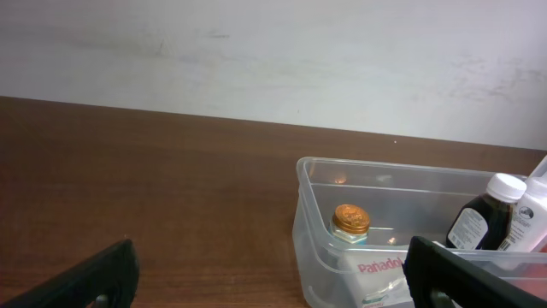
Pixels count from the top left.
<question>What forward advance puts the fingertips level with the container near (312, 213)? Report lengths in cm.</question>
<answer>Something like 11.9 centimeters.</answer>
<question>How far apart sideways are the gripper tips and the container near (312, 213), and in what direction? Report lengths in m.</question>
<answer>It's 0.033 meters right.</answer>
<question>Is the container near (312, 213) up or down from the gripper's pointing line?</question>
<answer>You'd move down.</answer>
